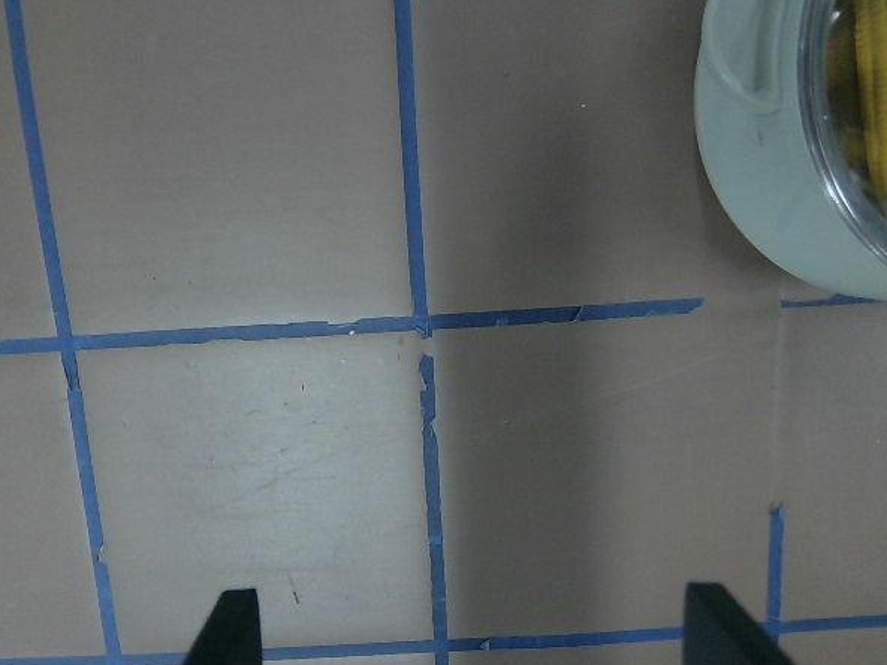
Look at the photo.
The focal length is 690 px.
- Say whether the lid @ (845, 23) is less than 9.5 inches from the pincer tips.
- Nope
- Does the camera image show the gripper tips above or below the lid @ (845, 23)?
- Below
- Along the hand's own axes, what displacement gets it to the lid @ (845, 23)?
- Right 8.4 inches, up 8.2 inches, forward 9.1 inches
